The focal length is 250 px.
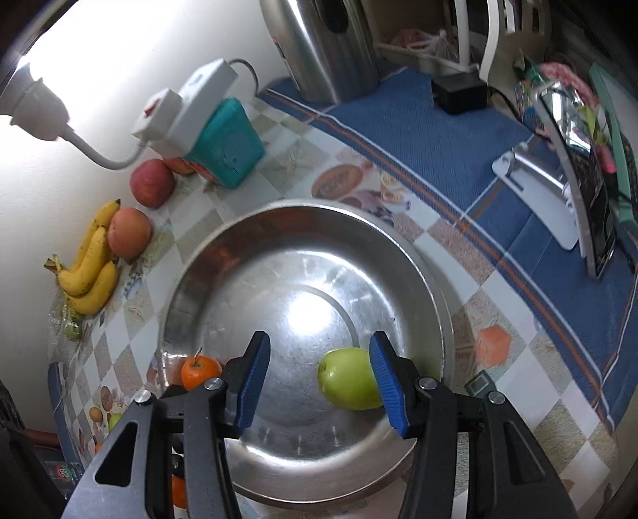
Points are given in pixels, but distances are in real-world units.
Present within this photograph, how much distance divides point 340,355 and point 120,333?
1.016ft

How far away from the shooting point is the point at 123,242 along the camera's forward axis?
0.250 m

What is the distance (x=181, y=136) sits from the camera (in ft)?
0.547

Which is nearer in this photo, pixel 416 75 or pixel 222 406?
pixel 222 406

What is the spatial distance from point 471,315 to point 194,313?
232 millimetres

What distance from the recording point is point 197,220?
0.263 m

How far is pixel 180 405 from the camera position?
67 mm

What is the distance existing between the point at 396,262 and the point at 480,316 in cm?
7.6

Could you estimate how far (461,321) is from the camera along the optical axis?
0.489 feet

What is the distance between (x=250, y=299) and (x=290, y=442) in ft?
0.409

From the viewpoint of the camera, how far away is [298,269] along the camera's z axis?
0.201 metres

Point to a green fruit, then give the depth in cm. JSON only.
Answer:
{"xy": [349, 378], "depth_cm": 12.9}

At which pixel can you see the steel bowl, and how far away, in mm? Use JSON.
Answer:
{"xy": [223, 255], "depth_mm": 207}

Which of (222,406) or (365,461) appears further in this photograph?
(365,461)

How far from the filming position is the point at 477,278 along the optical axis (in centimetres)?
15.5

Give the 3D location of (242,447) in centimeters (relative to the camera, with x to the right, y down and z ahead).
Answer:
(-6.3, 14.4, 16.0)

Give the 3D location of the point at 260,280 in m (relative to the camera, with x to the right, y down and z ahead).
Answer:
(-0.049, 0.005, 0.208)

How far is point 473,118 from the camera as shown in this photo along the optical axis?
202 mm
